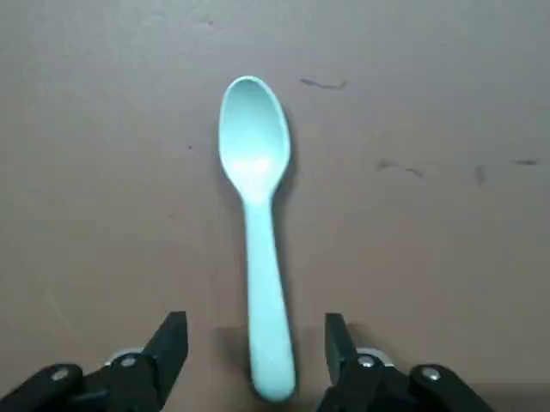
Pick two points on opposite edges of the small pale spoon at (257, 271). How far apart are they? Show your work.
True size: about 15.0 cm
Edge pixels: (253, 76), (260, 395)
Size in the image = sqrt((260 - 253)^2 + (395 - 76)^2) = 319 px
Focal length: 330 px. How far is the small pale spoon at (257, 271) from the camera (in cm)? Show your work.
Distance from the camera = focal length * true size / size in the image = 330 * 15.0 / 319 = 15.5 cm
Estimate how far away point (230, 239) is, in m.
0.169
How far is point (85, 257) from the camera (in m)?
0.183
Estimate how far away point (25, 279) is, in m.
0.191
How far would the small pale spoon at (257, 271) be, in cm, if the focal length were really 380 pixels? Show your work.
Distance from the camera = focal length * true size / size in the image = 380 * 15.0 / 319 = 17.9 cm
